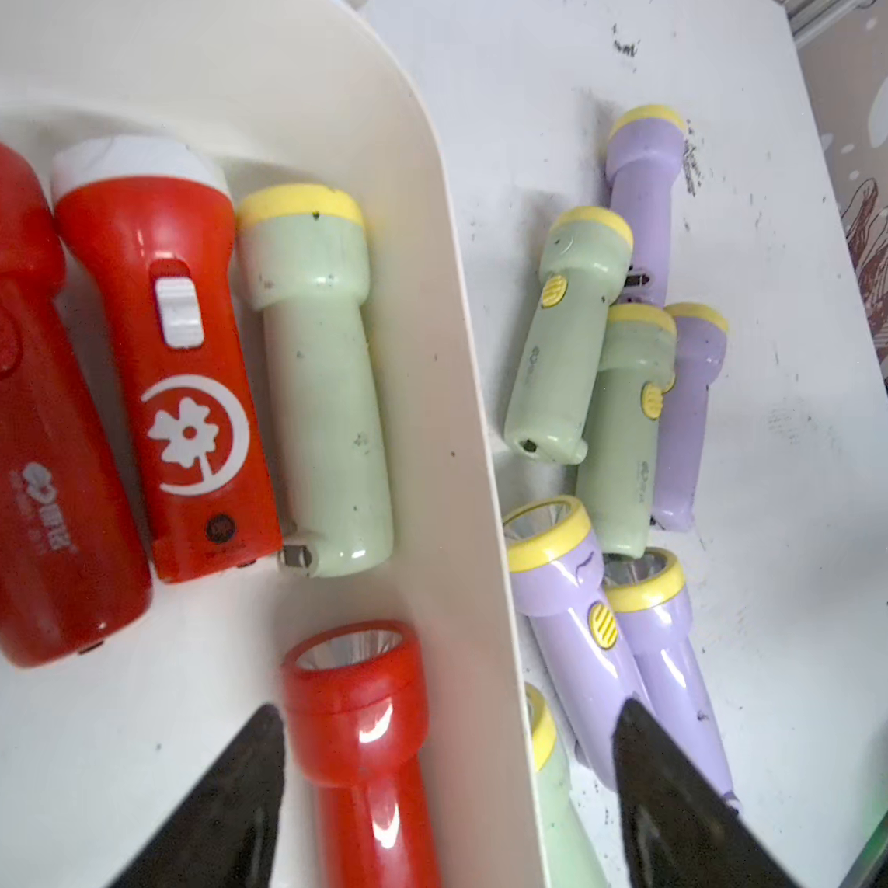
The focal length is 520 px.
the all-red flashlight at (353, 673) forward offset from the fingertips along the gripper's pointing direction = 1.7 in
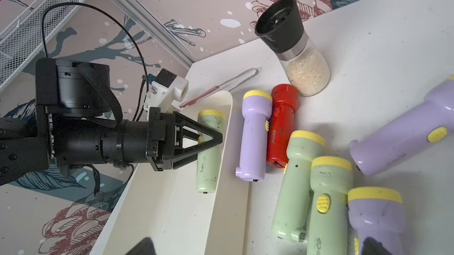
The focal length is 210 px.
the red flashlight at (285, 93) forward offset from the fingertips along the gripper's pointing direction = 9.9 in
